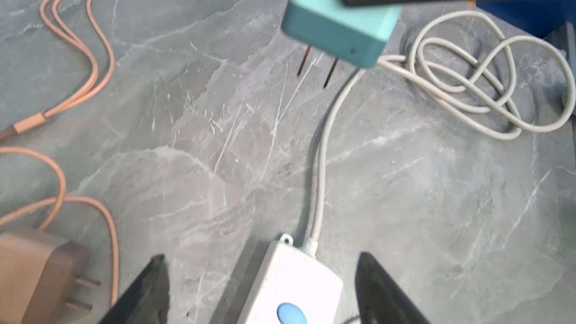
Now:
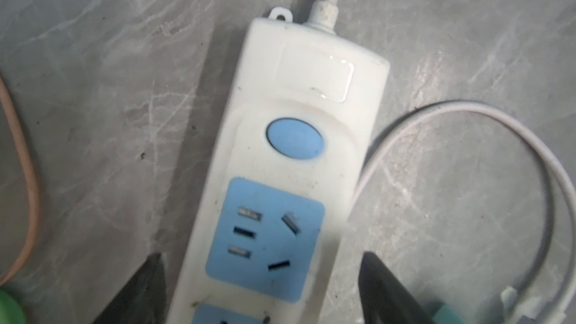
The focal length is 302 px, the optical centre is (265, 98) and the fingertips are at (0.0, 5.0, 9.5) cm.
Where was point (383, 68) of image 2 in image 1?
[339, 283]
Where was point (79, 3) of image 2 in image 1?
[177, 205]
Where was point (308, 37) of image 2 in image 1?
[304, 258]
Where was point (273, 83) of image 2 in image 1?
[283, 280]
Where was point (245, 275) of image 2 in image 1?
out of view
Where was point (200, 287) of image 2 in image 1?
out of view
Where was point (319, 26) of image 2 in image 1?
[308, 251]
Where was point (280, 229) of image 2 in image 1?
out of view
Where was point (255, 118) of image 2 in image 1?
[271, 300]
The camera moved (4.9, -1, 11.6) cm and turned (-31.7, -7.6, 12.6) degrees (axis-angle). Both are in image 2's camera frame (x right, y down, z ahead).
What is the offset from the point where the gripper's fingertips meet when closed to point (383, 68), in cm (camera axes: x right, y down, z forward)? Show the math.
In image 1: (339, 283)
Lens distortion: small, but non-square pixels can throw off triangulation
Depth ≈ 10.4 cm
Right of the camera = (x - centre x) · depth / focal length = (383 - 265) · 10.4 / 302 = 4.1 cm
Down from the camera = (y - centre y) · depth / focal length = (68 - 98) · 10.4 / 302 = -1.0 cm
From the fingertips = (right, down, depth) - fingertips = (4.1, -1.0, 10.4) - (0.0, 5.0, 9.5) = (4.1, -6.0, 0.9) cm
If I closed now, would that point be between the fingertips? no
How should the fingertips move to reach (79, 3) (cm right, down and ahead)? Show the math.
In image 1: (177, 205)
Lens distortion: small
Without the rotation = (177, 205) rotated by (31.7, 7.6, -12.6) degrees = (228, 45)
Parallax in x = 228 - 79 = 149 px
Pixels from centre = 228 - 265 = -37 px
Depth = (focal length · move right - pixels from centre · move ahead) / parallax = (302 · 4.9 - (-37) · 11.6) / 149 = (1479.8 - (-429.2)) / 149 = 1909 / 149 = 12.8 cm
Right of the camera ≈ -7.9 cm
Down from the camera ≈ -3.8 cm
From the fingertips = (right, down, depth) - fingertips = (-7.9, -3.8, 12.8) - (0.0, 5.0, 9.5) = (-7.9, -8.8, 3.3) cm
If I closed now, would that point be between the fingertips? no
